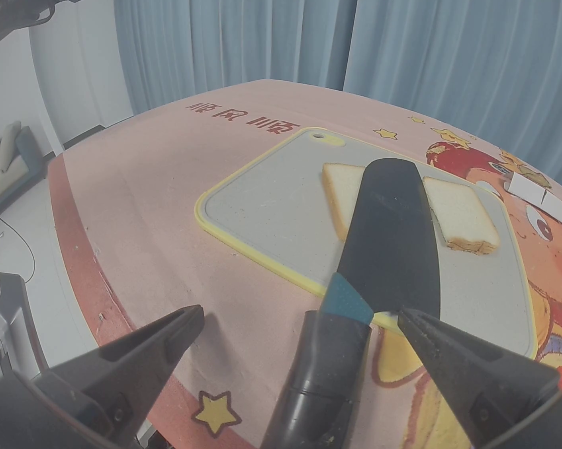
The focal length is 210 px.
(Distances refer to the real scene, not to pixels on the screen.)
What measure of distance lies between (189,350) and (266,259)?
0.062 metres

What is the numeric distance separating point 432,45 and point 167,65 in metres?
1.975

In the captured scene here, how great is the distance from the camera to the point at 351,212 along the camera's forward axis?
0.131 metres

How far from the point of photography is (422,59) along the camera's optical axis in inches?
23.17

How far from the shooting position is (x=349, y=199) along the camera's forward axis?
138mm

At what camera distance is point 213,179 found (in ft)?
0.572

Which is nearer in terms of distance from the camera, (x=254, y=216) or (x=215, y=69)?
(x=254, y=216)

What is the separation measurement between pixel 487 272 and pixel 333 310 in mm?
123

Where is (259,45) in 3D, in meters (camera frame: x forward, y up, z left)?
(0.951, 1.029, 0.149)

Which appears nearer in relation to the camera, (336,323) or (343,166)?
(336,323)

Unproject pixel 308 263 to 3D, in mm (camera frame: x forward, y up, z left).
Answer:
(116, -22, -15)

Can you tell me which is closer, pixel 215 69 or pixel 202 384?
pixel 202 384

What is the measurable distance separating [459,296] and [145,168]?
11.22 inches

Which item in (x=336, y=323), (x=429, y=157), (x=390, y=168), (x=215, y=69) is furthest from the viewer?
(x=215, y=69)

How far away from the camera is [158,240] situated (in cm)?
12.9

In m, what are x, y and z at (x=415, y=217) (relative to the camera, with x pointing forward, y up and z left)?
(0.129, 0.004, -0.095)

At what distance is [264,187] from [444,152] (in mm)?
272

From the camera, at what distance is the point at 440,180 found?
16.0 cm

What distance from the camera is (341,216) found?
0.430ft

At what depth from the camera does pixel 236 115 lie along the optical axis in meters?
0.293

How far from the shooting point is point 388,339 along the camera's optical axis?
86mm

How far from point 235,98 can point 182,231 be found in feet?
1.174

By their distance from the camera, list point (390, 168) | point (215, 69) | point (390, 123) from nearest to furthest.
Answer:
point (390, 168) → point (390, 123) → point (215, 69)
